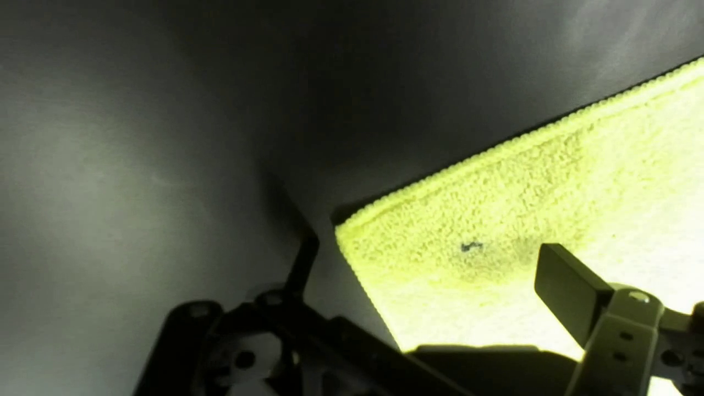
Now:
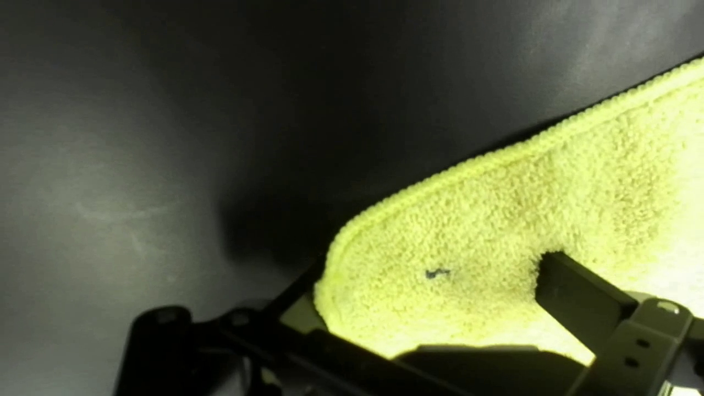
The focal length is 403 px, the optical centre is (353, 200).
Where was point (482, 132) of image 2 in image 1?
[521, 112]
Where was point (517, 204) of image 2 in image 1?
[548, 182]
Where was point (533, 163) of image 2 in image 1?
[563, 142]
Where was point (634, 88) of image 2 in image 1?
[663, 75]
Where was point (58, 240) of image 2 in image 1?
[128, 201]
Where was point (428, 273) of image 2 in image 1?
[463, 246]
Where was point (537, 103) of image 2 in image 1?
[573, 86]
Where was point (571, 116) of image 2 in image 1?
[600, 101]
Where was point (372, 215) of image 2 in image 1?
[414, 191]
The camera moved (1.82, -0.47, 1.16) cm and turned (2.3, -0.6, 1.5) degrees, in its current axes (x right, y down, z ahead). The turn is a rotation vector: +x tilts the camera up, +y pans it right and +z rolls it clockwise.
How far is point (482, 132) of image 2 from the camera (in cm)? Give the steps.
Same point in image 1: (521, 112)
Lens distortion: small
With the camera's turn undone = (521, 112) rotated by (-2.3, 0.6, -1.5) degrees = (522, 124)
Shift in x = 522 − 482 = 40 px
Pixels from centre = 522 − 353 = 169 px
Depth = (focal length × move right − pixels from centre × move ahead) ÷ shift = (403 × 1.82 − 169 × 1.16) ÷ 40 = (733.46 − 196.04) ÷ 40 = 537.42 ÷ 40 = 13.4 cm
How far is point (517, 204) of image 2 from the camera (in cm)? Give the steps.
Same point in image 1: (548, 182)
Lens distortion: small
With the camera's turn undone = (548, 182) rotated by (-2.3, 0.6, -1.5) degrees = (553, 193)
Shift in x = 553 − 517 = 36 px
Pixels from centre = 553 − 353 = 200 px
Depth = (focal length × move right − pixels from centre × move ahead) ÷ shift = (403 × 1.82 − 200 × 1.16) ÷ 36 = (733.46 − 232) ÷ 36 = 501.46 ÷ 36 = 13.9 cm
